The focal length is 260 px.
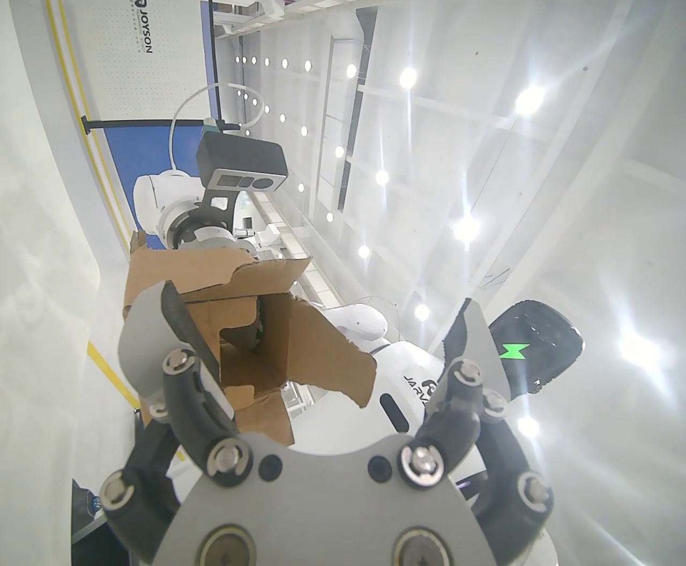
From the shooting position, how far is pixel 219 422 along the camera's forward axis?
0.238 feet

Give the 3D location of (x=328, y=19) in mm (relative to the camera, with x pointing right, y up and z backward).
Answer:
(22, 5231, -4673)

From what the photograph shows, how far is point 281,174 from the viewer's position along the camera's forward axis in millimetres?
212

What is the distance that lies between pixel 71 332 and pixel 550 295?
4453mm

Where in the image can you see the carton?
(236, 333)

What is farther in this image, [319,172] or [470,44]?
[319,172]

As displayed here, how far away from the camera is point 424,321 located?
519.2 centimetres

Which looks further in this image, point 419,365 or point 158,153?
point 158,153

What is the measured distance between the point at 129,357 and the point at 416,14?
5.820 m

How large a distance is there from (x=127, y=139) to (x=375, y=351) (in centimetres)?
300.1

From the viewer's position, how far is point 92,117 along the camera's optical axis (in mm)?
2022

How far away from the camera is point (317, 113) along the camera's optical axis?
230.43 inches

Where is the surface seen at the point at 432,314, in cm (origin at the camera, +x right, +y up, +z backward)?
(208.6, -53.5, -506.8)

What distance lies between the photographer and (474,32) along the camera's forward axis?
3.243m

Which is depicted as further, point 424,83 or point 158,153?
point 424,83

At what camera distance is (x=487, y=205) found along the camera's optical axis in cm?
383.9

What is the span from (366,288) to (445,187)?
2750mm

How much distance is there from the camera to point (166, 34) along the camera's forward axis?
185.8 centimetres
